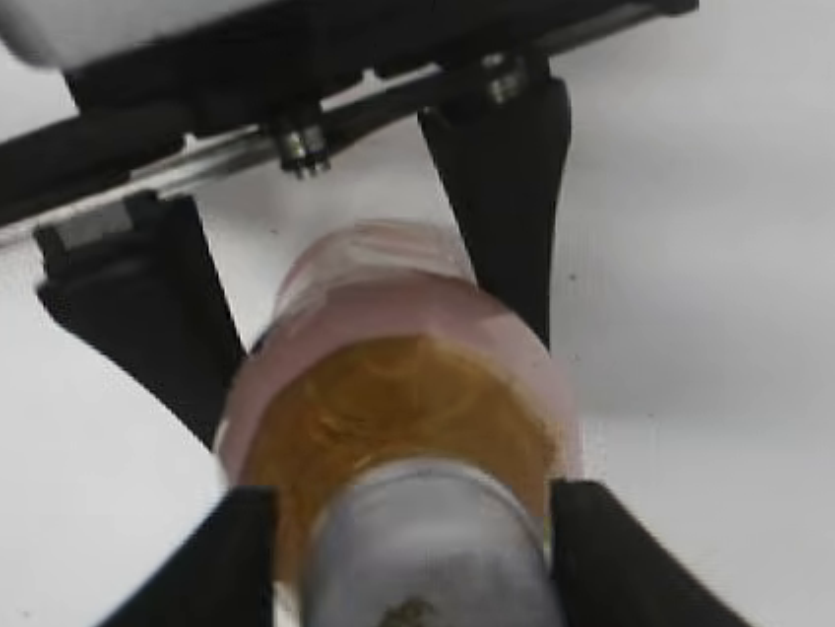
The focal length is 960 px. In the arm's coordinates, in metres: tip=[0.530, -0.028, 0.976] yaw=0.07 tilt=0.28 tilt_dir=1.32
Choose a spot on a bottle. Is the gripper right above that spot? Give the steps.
Bottle: pixel (402, 411)
Spot straight below the gripper: (412, 557)
Error right in the image ~ 0.000 m
Error up in the image ~ 0.016 m
Image right, in the arm's axes = (cos(yaw), sin(yaw)) = (cos(0.07), sin(0.07)) = (0.998, 0.070)
Image up, in the arm's axes = (-sin(yaw), cos(yaw)) = (-0.070, 0.998)
Move = error right * image right + error up * image up = 0.000 * (0.998, 0.070) + 0.016 * (-0.070, 0.998) = (-0.001, 0.016) m
New position = tip + move = (0.530, -0.028) + (-0.001, 0.016) = (0.529, -0.012) m
Distance to move = sqrt((-0.001)**2 + 0.016**2) = 0.016 m
Lined up (within 0.02 m)? 0.016 < 0.02, so yes
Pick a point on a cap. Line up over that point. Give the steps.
Cap: pixel (428, 598)
Spot straight below the gripper: (412, 557)
Error right in the image ~ -0.002 m
Error up in the image ~ 0.005 m (measured parallel to the ground, though from here the point appears below the landing spot)
Image right, in the arm's axes = (cos(yaw), sin(yaw)) = (cos(0.07), sin(0.07)) = (0.998, 0.070)
Image up, in the arm's axes = (-sin(yaw), cos(yaw)) = (-0.070, 0.998)
Move = error right * image right + error up * image up = -0.002 * (0.998, 0.070) + 0.005 * (-0.070, 0.998) = (-0.002, 0.005) m
New position = tip + move = (0.530, -0.028) + (-0.002, 0.005) = (0.528, -0.023) m
Distance to move = sqrt((-0.002)**2 + 0.005**2) = 0.005 m
Already lined up (within 0.02 m)? 0.005 < 0.02, so yes
